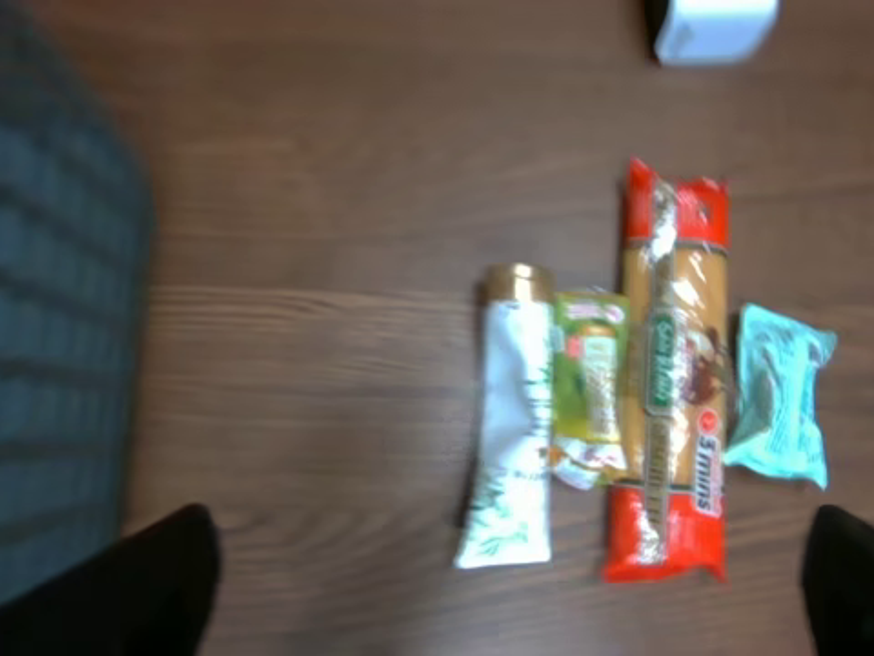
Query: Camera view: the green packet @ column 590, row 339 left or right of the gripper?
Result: Right.
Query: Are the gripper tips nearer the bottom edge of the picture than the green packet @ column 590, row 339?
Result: Yes.
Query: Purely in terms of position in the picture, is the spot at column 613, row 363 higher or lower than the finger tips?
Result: Higher.
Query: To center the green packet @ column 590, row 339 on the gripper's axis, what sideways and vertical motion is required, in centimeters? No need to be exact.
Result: Right by 6 centimeters / down by 12 centimeters.
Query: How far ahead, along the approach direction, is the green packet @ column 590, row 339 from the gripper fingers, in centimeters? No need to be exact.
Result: 30 centimeters.
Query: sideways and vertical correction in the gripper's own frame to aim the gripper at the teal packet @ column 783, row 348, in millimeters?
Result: Right by 216 millimeters / down by 139 millimeters.
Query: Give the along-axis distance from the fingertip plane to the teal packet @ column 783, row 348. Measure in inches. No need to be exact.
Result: 13 inches.
